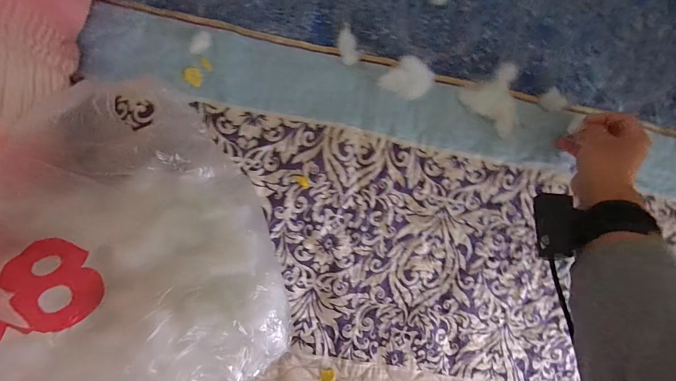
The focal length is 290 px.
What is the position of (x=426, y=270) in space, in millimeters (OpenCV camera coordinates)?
(128, 116, 429)

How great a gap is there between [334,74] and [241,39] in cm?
12.4

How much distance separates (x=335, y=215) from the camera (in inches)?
16.41

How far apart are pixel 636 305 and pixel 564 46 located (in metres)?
0.338

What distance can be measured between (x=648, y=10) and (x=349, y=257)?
53.4cm

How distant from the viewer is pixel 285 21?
0.372 metres

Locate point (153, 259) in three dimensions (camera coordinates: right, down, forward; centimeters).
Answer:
(-18.8, 7.0, 30.0)

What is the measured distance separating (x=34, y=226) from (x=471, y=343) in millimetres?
543

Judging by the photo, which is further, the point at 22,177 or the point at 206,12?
the point at 206,12

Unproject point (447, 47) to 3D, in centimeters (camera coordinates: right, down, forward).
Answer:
(14.6, -18.9, 39.1)

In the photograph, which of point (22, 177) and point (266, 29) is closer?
point (22, 177)

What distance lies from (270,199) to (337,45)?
8.67 inches

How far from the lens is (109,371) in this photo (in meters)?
0.308

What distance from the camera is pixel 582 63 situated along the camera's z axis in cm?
40.4

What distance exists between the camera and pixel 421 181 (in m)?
0.419

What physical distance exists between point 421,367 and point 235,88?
47.4 cm

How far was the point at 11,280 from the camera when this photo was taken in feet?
0.796

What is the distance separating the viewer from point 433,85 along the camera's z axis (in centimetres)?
38.7

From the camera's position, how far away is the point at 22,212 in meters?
0.268

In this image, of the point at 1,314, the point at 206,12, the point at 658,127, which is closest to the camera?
the point at 1,314

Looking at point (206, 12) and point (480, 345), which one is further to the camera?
point (480, 345)

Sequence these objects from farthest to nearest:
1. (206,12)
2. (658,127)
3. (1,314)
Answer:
1. (658,127)
2. (206,12)
3. (1,314)

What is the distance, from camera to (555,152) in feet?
1.357
